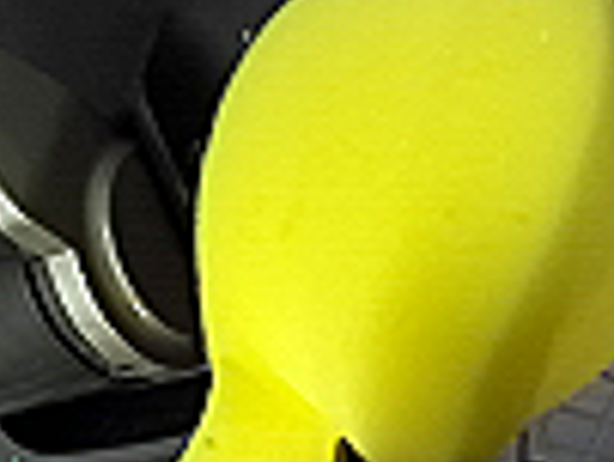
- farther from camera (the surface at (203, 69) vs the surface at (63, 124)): The surface at (203, 69).
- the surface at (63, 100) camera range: 230 millimetres.
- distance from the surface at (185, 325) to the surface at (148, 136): 90 millimetres.
